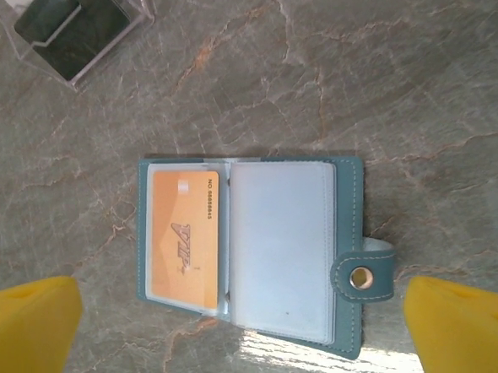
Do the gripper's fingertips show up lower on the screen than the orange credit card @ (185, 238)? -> Yes.
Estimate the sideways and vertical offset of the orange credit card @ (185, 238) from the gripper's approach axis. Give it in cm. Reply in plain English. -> The alignment correction needed for the orange credit card @ (185, 238) in the gripper's own frame is 3.7 cm to the left and 6.4 cm down.
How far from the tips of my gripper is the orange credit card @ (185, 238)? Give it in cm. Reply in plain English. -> Measured from the fingertips, the orange credit card @ (185, 238) is 12.8 cm away.
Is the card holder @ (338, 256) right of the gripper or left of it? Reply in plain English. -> The card holder @ (338, 256) lies to the gripper's right.
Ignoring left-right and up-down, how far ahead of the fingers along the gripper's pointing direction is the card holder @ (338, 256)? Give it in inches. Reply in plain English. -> To be level with the card holder @ (338, 256), the gripper must still advance 2.3 in.
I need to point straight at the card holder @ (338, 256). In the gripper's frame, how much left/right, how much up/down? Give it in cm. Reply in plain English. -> The sideways and vertical offset from the gripper's axis to the card holder @ (338, 256) is 4.8 cm to the right and 3.8 cm down.
